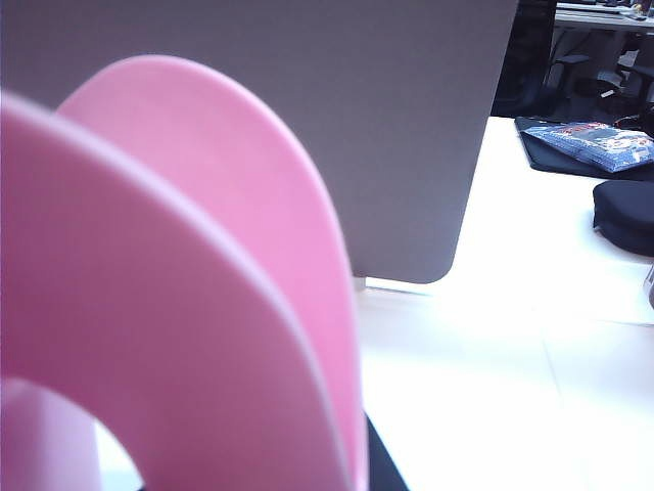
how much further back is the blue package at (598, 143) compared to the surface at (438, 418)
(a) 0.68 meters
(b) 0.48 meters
b
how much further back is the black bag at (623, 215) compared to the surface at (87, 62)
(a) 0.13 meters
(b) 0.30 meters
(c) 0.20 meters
c
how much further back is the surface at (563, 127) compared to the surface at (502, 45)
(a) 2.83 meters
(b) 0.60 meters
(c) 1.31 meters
b
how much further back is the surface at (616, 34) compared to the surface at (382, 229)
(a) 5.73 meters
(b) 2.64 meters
b
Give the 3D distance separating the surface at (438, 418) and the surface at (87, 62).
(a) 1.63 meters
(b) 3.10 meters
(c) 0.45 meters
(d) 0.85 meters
c
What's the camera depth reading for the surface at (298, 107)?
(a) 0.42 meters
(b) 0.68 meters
a
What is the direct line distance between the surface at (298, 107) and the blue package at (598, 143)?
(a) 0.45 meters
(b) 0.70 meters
b
